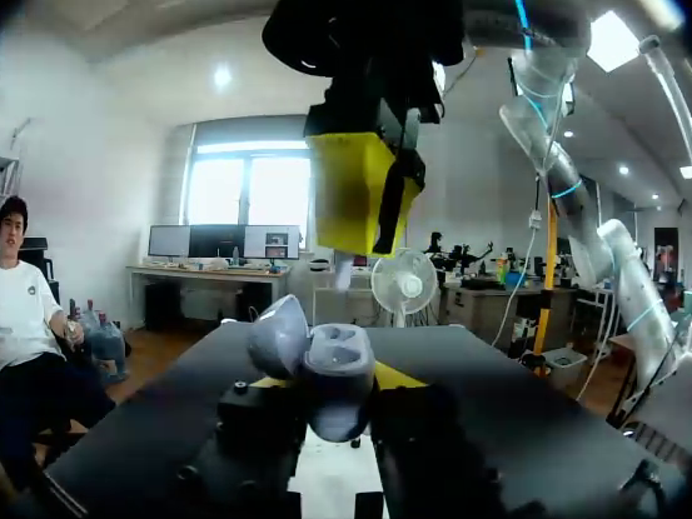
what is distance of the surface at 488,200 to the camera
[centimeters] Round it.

281

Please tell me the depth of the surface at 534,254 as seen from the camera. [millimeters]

2800

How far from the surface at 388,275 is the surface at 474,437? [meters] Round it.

1.03

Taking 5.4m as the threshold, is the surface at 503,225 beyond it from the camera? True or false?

false

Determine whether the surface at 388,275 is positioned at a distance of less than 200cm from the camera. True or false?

true

